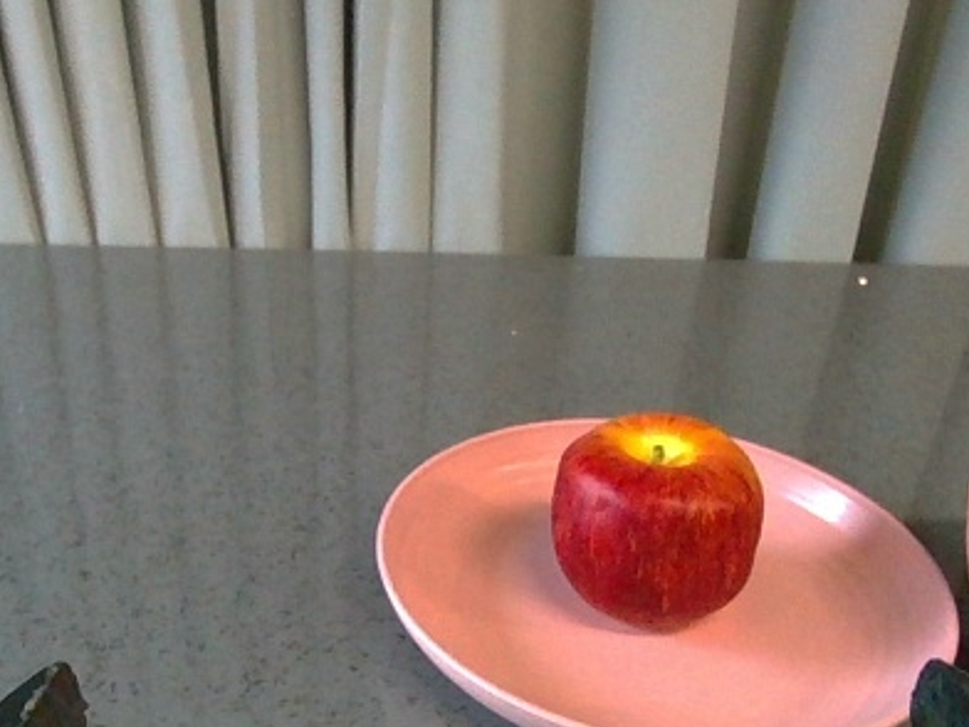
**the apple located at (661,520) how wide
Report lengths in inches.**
Looks like 2.7 in.

